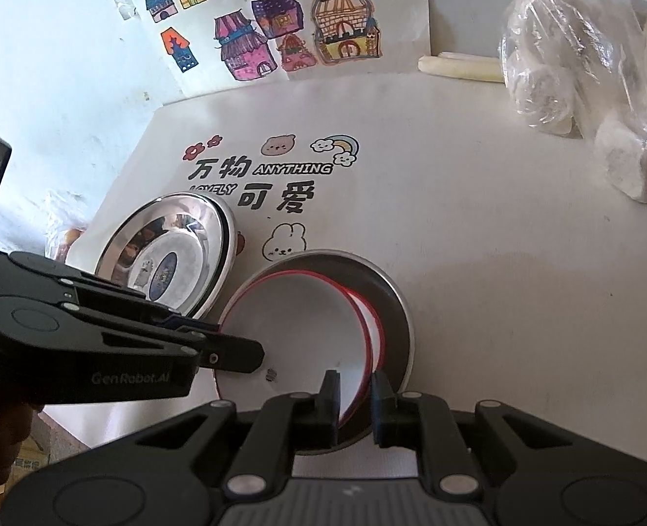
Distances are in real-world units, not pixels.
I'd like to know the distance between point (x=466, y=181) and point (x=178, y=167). 0.339 metres
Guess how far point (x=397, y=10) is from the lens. 0.332 metres
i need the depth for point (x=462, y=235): 0.268 metres
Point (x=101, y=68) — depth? 0.472 metres
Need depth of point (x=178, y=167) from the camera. 0.426 metres
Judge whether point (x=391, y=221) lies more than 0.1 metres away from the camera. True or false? True
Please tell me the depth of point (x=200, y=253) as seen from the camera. 0.324 metres
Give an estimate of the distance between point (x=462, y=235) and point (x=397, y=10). 0.274 metres
